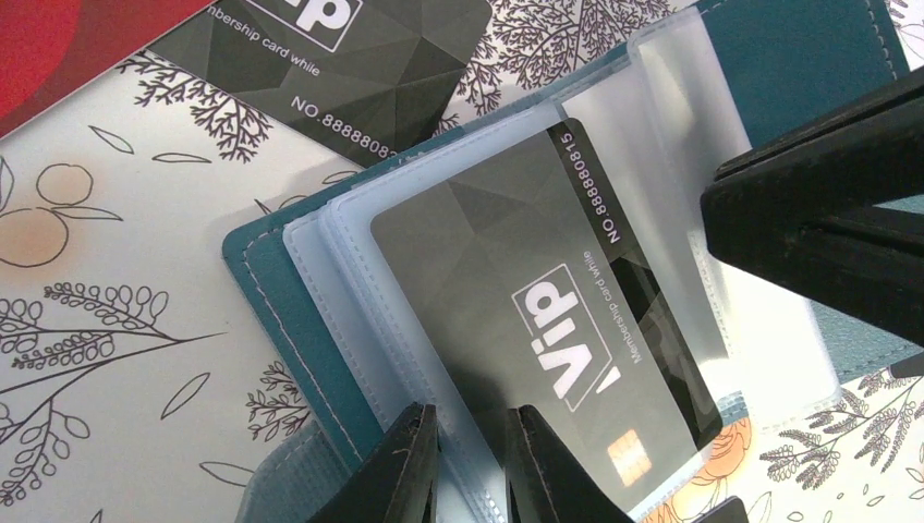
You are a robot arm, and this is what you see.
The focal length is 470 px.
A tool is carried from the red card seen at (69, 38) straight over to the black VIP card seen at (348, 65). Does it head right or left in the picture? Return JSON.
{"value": "right"}

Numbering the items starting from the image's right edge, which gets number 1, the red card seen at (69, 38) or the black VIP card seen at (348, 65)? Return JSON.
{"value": "the black VIP card"}

